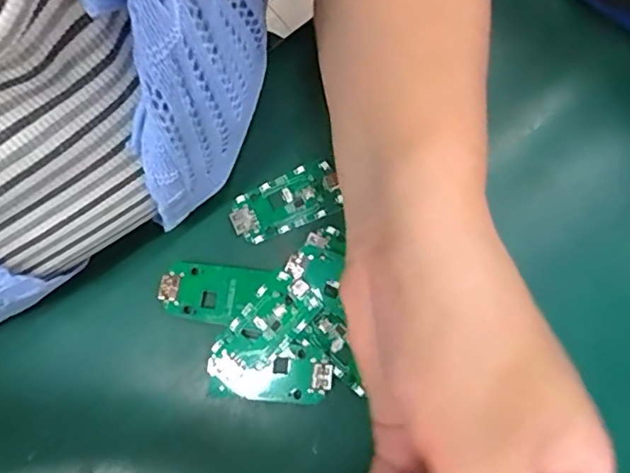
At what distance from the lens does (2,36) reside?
0.506 feet

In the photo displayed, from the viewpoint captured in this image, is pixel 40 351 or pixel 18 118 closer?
pixel 18 118

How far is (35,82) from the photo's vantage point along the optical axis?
0.581 ft

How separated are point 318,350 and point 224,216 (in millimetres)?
89

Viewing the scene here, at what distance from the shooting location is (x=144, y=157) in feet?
0.696

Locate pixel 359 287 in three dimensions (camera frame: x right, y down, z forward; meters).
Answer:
(0.013, 0.015, 0.163)

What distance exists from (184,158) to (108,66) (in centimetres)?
4.7

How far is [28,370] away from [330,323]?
0.572ft

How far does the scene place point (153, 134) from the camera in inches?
7.93

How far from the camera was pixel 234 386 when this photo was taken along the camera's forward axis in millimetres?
281

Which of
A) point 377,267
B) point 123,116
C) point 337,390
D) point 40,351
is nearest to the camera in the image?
point 377,267

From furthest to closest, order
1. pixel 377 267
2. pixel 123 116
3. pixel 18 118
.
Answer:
pixel 123 116 → pixel 18 118 → pixel 377 267

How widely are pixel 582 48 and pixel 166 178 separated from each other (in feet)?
0.864

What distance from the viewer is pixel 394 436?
172 mm

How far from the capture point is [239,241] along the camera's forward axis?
0.301 metres

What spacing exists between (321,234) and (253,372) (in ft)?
0.267

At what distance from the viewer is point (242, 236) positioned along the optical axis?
0.301 m

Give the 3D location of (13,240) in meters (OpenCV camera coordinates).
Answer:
(-0.117, 0.002, 0.212)

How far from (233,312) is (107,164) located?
0.109 meters

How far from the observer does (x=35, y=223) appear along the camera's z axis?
214 millimetres

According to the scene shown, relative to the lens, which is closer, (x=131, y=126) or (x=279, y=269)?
(x=131, y=126)

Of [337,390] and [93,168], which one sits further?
[337,390]

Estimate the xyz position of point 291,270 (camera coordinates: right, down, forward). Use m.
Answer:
(-0.013, 0.018, 0.292)
